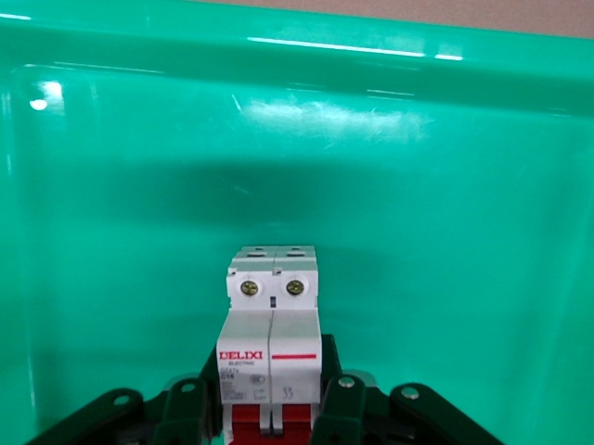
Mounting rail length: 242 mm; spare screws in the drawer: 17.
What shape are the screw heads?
The screw heads are round.
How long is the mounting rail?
The mounting rail is 242 mm long.
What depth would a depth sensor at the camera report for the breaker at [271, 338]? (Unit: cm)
Approximately 12.7 centimetres.
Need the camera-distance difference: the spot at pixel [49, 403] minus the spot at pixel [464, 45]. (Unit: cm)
Approximately 7.3 centimetres.
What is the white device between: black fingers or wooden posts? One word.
Fingers
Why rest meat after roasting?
Resting lets the juices settle so the meat stays moist when it is cut.
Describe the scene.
A white Delixi circuit breaker with red parts is positioned between two black gripper fingers. Behind it is a glossy green tray with bright reflections, and a strip of brownish surface shows beyond the tray's edge.
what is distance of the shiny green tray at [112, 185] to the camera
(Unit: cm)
Approximately 17.6 centimetres.
